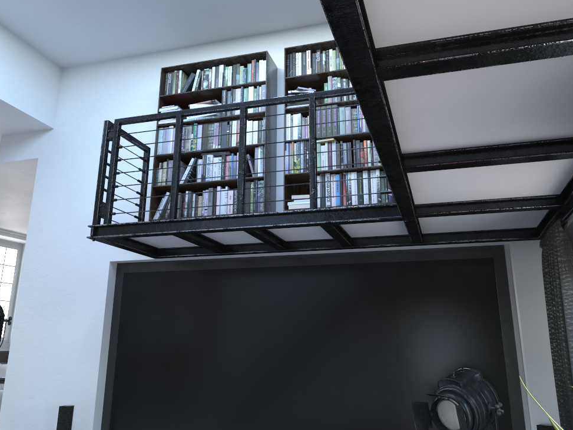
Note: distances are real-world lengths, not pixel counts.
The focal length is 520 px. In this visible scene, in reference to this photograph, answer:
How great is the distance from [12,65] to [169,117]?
2.10 m

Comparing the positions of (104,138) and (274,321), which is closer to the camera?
(104,138)

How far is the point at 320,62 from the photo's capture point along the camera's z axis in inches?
171

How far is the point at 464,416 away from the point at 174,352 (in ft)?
8.28

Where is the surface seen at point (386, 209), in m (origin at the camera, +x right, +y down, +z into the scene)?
(0.61, -0.03, 3.20)

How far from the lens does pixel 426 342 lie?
3.94 metres

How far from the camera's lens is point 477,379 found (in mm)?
3025

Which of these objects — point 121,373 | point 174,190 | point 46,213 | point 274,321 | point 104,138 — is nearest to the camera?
point 174,190

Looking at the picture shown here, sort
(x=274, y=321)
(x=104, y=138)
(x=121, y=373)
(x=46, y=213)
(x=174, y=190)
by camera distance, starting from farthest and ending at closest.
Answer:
(x=46, y=213) > (x=121, y=373) > (x=274, y=321) > (x=104, y=138) > (x=174, y=190)

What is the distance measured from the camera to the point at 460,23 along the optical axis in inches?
53.6

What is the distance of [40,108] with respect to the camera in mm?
5181

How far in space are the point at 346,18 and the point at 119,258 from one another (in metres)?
3.99

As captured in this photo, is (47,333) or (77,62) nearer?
(47,333)

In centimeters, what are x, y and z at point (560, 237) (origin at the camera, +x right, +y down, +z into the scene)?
(153, 13, 292)

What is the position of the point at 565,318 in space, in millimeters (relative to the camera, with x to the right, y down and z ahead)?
(1518, 565, 2869)

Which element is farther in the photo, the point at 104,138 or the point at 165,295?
the point at 165,295

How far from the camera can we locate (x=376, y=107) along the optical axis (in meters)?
1.68

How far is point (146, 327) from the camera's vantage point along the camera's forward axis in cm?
464

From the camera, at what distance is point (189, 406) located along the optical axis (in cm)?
435

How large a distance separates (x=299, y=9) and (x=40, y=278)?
3443 mm

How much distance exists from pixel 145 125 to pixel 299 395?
9.32ft

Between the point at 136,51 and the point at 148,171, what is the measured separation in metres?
1.48

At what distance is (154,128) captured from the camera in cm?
498
